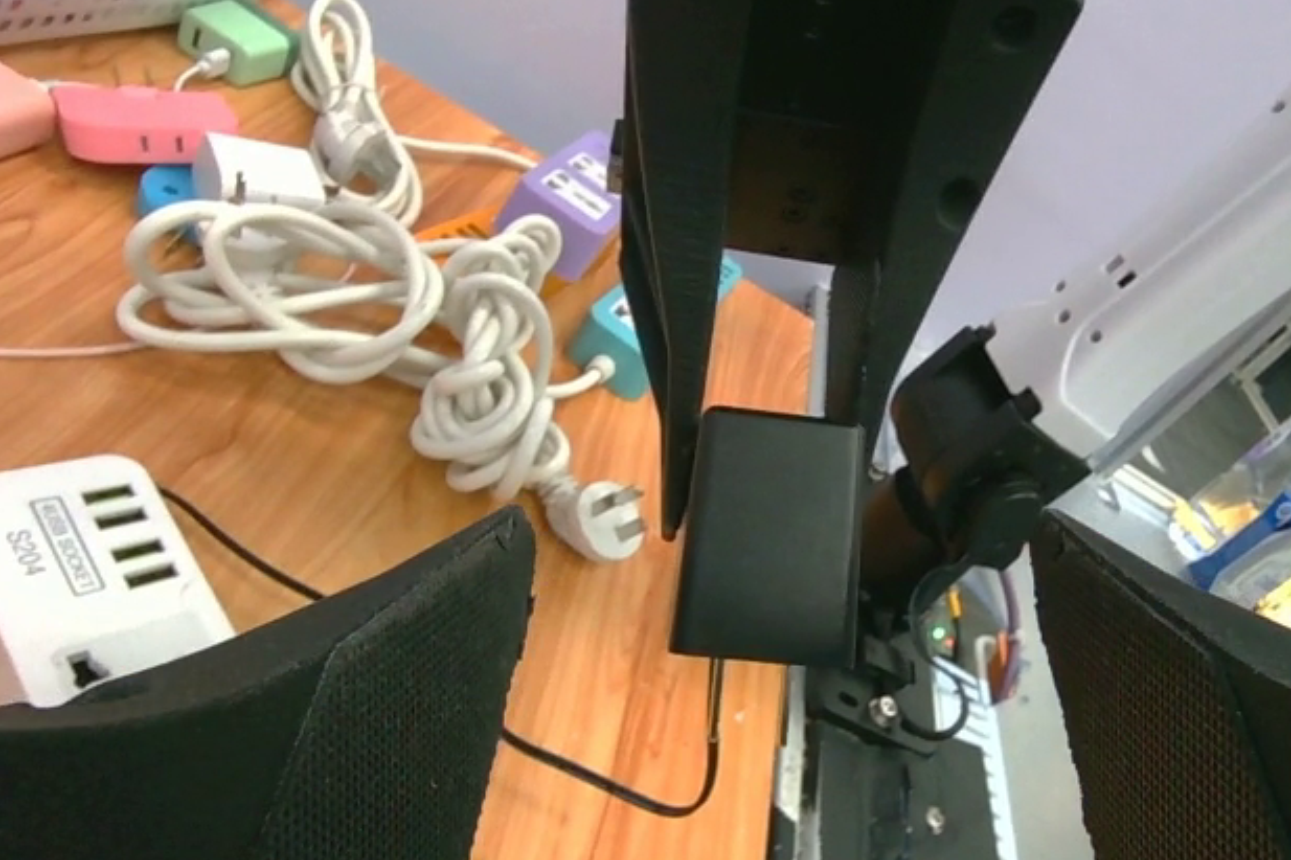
Going by the photo, to move the white USB charger at 68,576 to where the plug at 768,534 is, would you go right or left? Return JSON. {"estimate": "right"}
With respect to the white USB charger at 68,576, where is the plug at 768,534 in depth from the camera: farther or closer? Return JSON. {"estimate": "closer"}
So the gripper opens to 0.62 inches. Is the plug at 768,534 narrow enough for it? Return JSON. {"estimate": false}
